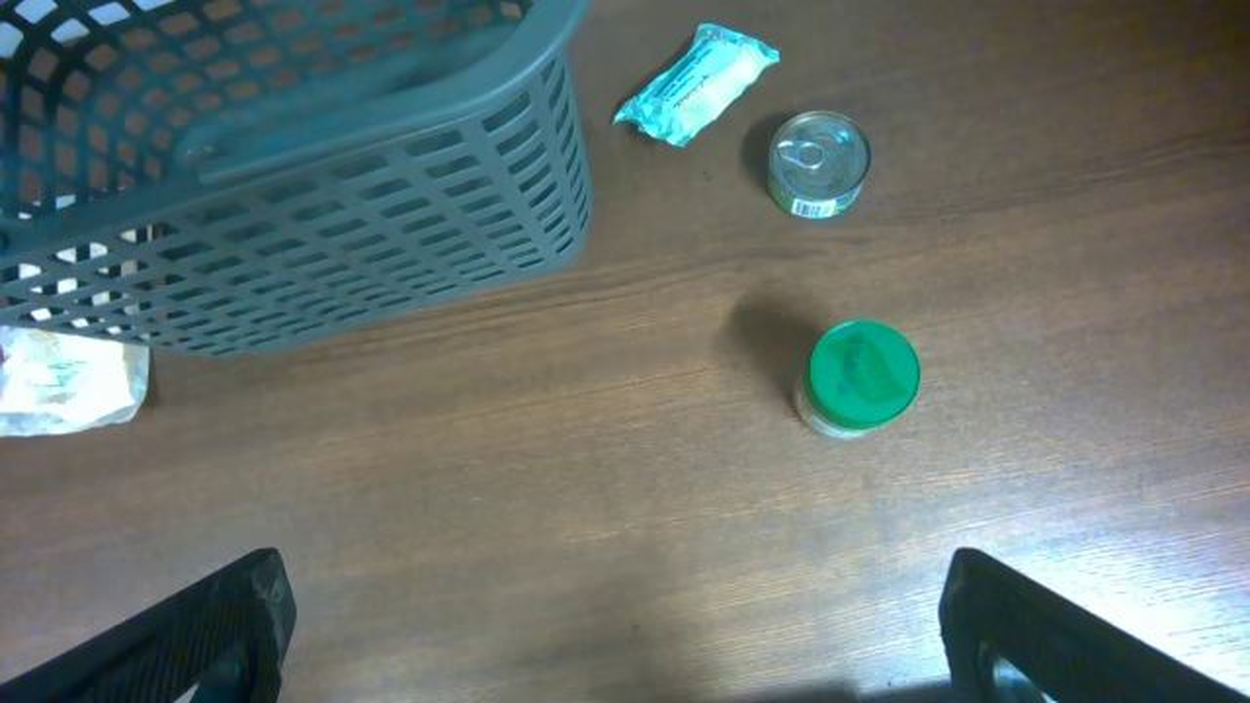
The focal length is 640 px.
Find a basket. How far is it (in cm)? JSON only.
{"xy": [293, 166], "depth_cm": 24.7}
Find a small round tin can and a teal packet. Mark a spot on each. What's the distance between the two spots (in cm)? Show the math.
Small round tin can: at (817, 153), depth: about 47.9 cm
Teal packet: at (692, 90), depth: about 50.1 cm
Difference across the image: about 10.8 cm
Depth difference = 50.1 - 47.9 = 2.2 cm
Straight-line distance = sqrt(difference across the image^2 + depth difference^2) = sqrt(10.8^2 + 2.2^2) = 11.0 cm
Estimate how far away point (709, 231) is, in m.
0.510
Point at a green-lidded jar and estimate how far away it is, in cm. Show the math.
Pixel: (856, 389)
Opposite edges: (819, 343), (893, 418)
Span in pixels = sqrt((893 - 819)^2 + (418 - 343)^2) = 105 px
Physical span: about 6.2 cm
Distance = focal length * physical span / span in pixels = 640 * 6.2 / 105 = 37.8 cm
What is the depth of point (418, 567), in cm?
47.8
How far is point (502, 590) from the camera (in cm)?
46.6
